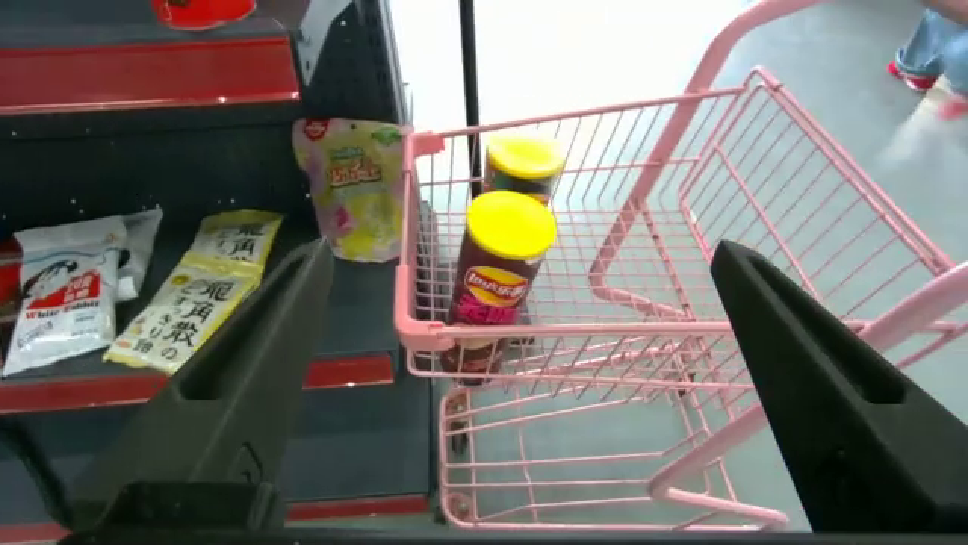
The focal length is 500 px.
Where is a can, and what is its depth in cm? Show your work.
Location: (525, 159)
Edges: (488, 159), (560, 174)
Span in the image = sqrt((560 - 488)^2 + (174 - 159)^2) = 74 px
Real span ≈ 6.4 cm
Distance from the camera = focal length * real span / span in the image = 500 * 6.4 / 74 = 43.2 cm
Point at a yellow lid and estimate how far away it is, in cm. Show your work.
Location: (511, 227)
Edges: (468, 225), (555, 225)
Span in the image = 555 - 468 = 87 px
Real span ≈ 6.6 cm
Distance from the camera = focal length * real span / span in the image = 500 * 6.6 / 87 = 37.9 cm
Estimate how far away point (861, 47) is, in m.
2.40
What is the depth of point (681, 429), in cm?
109.2
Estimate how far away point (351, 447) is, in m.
0.96
